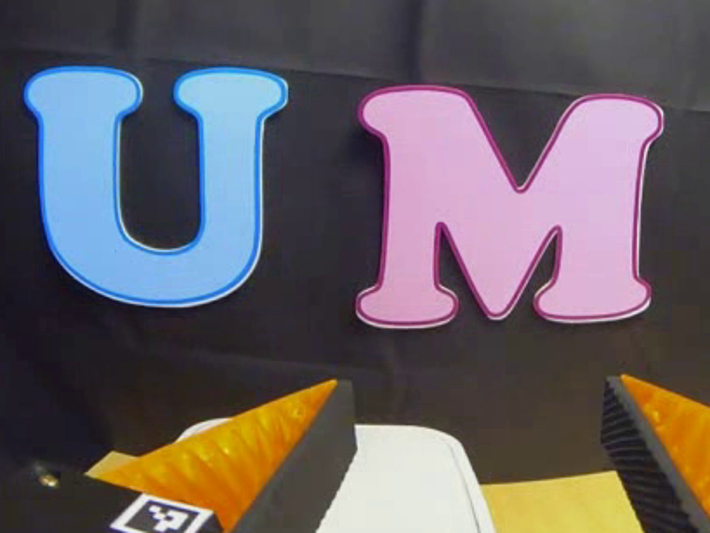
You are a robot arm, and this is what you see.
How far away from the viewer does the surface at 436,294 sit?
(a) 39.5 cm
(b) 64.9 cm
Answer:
b
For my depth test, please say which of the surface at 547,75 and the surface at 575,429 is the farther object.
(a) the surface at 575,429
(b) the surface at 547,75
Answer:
a
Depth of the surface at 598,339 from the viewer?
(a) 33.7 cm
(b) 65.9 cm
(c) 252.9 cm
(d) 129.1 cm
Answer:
b
